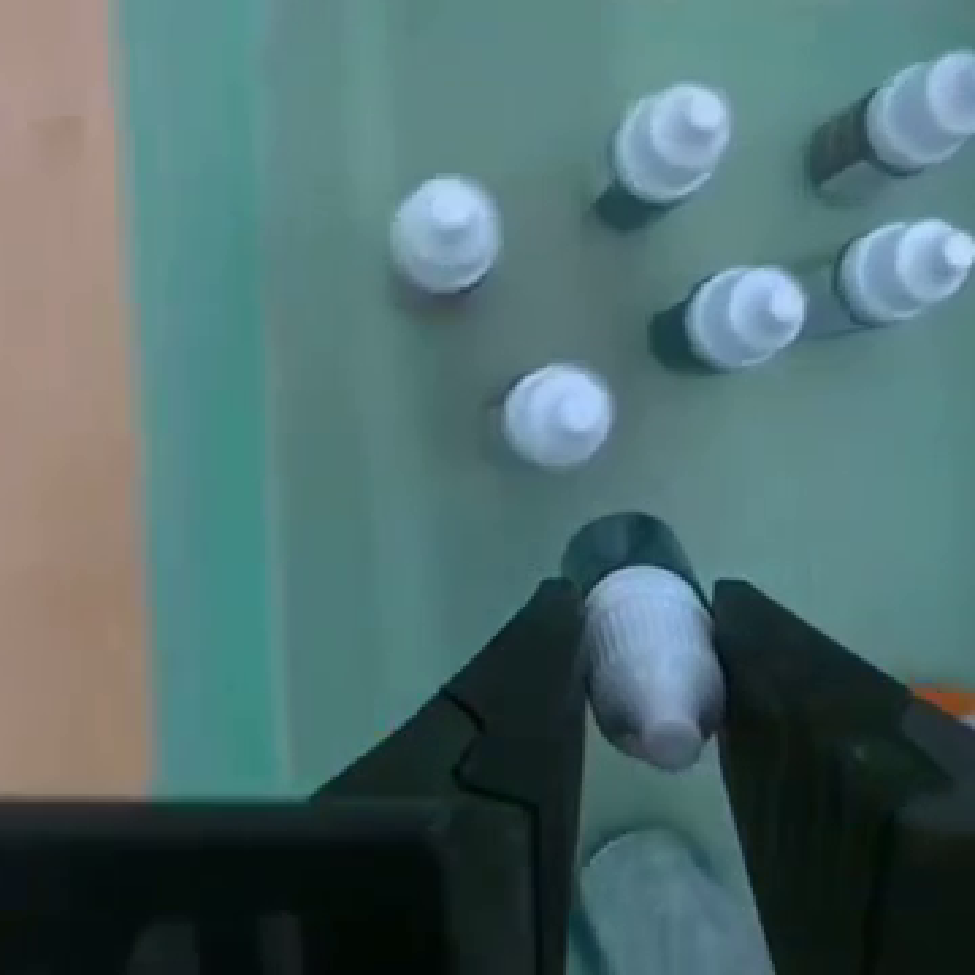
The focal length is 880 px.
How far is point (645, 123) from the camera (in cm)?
14.8
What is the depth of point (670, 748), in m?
0.087
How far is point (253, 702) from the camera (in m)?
0.174
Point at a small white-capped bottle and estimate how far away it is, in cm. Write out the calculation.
Pixel: (922, 112)
Edges: (885, 84), (937, 160)
Apparent size = √((937 − 885)² + (160 − 84)²) = 92 px
True size ≈ 1.7 cm
Distance = focal length × true size / apparent size = 880 × 1.7 / 92 = 16.3 cm
